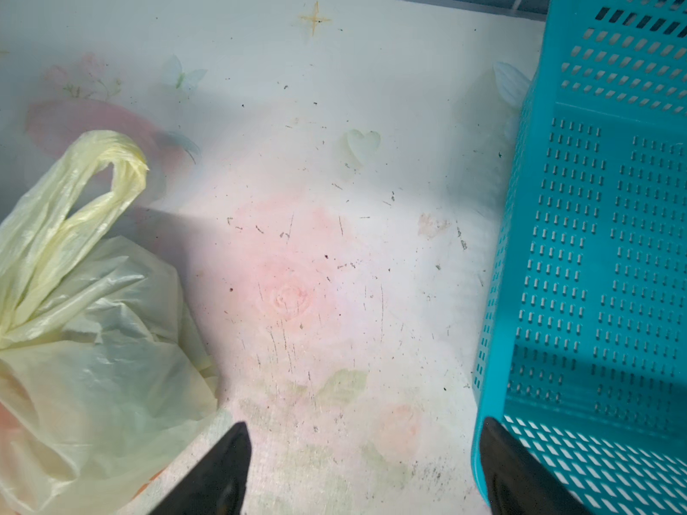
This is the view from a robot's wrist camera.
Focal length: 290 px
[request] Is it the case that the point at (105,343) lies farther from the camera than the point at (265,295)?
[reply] no
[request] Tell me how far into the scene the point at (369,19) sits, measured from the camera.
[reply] ~31 centimetres
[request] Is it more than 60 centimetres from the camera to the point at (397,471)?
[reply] no
